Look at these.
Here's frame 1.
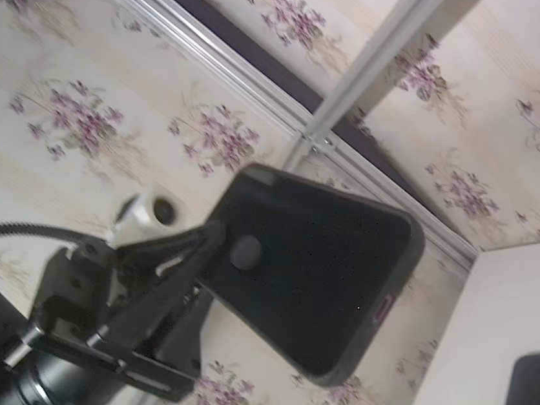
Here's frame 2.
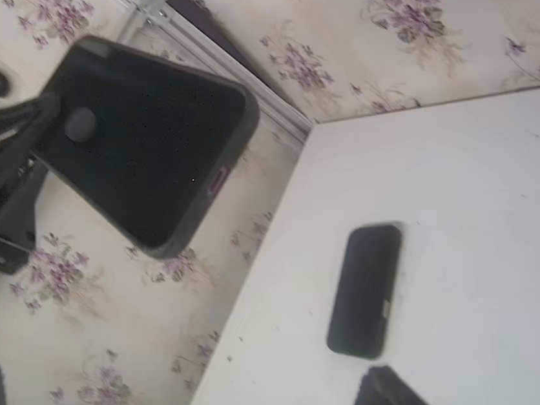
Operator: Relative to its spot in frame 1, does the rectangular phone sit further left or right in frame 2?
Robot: left
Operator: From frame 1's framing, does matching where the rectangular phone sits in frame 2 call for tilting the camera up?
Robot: no
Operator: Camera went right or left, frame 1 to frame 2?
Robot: right
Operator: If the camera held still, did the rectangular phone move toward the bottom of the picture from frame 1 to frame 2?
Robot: no
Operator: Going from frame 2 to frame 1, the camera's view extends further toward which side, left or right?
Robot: left
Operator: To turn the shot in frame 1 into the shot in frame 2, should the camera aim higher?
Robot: no
